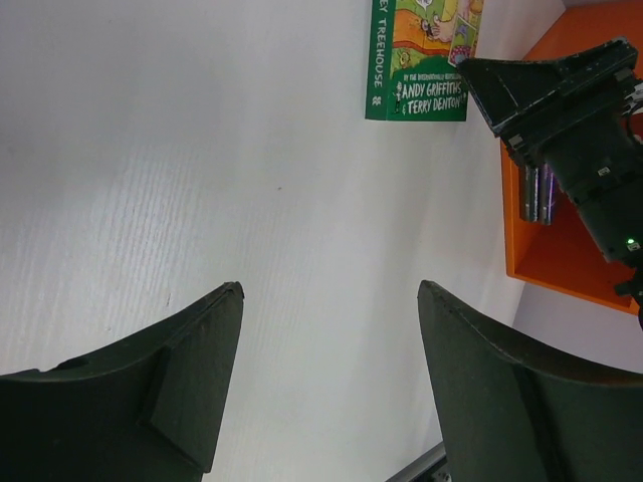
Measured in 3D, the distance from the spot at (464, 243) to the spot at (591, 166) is 9.1 inches.
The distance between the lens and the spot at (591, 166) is 11.5 inches.
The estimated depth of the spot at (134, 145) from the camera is 7.5 inches.
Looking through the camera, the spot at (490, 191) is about 21.0 inches away.
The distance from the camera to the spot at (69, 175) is 6.9 inches.
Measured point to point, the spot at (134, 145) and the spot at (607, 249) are 13.0 inches apart.
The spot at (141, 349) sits 3.3 inches from the camera.
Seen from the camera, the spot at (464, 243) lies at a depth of 20.3 inches.
